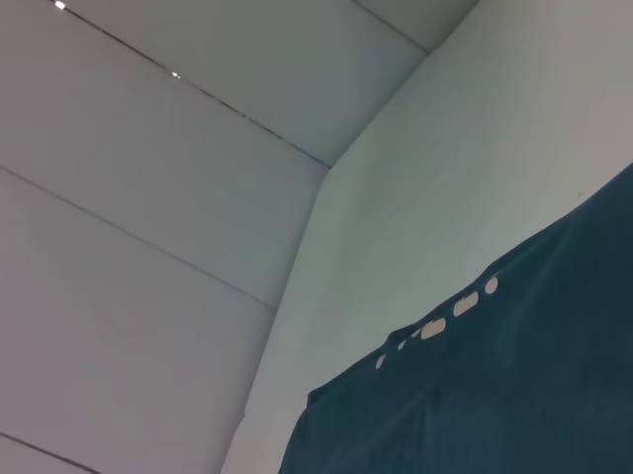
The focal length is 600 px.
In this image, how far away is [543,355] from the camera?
368mm

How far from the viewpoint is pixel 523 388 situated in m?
0.371

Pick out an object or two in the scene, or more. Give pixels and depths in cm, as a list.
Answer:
- shirt (495,394): 39.2 cm
- pale wall (149,197): 111.4 cm

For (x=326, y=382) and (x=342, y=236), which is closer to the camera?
(x=326, y=382)

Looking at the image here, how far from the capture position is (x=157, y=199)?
3.678 feet

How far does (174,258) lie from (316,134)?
1.328ft

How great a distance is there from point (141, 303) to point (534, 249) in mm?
760

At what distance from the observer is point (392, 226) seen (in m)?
0.792

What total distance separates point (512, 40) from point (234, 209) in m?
0.640

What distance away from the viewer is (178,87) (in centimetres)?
123.1

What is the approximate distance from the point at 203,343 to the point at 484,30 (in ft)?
2.222

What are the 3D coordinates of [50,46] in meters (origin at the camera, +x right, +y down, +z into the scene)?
(-0.500, -0.356, 1.115)

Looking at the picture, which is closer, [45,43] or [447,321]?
[447,321]

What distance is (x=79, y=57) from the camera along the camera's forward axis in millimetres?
1136

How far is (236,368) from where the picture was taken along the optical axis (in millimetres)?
1055

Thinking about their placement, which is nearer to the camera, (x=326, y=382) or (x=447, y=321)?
(x=447, y=321)

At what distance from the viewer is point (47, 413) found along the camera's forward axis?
88.0 cm

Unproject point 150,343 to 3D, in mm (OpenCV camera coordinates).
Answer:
(-286, 173, 1005)
